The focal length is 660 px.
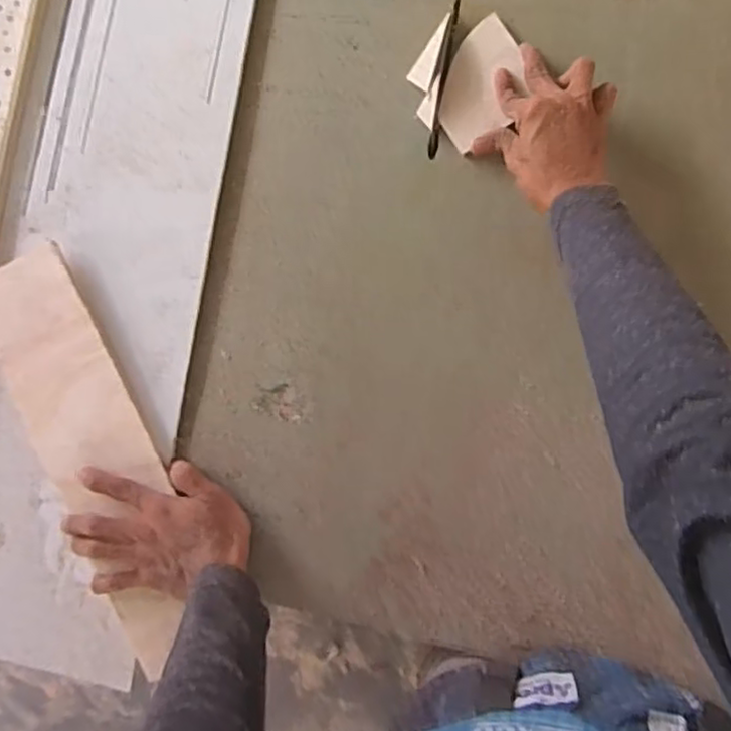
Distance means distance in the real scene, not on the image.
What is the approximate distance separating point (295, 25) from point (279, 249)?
0.226 metres

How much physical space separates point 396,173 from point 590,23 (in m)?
0.231

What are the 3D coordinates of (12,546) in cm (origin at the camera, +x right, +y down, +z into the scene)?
(-33.8, 16.5, 70.5)

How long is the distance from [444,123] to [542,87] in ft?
0.329

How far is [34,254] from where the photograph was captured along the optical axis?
2.171 feet

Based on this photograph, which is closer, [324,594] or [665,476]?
[665,476]

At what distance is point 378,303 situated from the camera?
0.631 metres

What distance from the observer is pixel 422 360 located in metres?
0.629

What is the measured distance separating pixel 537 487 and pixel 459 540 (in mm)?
86

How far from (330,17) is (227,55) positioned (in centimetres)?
11.1

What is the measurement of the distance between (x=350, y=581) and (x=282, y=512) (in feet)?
0.291

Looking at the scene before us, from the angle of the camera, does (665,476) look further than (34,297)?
No

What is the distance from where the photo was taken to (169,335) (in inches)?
26.00

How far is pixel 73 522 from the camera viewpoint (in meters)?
0.666

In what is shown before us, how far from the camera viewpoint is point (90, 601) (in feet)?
2.301

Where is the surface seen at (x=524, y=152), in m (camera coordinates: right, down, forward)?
(0.135, -0.180, 0.526)

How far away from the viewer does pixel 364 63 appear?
61.2 cm

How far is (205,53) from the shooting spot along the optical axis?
63.3 cm

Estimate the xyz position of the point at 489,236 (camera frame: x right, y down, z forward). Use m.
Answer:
(0.118, -0.123, 0.604)

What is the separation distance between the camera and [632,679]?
560mm
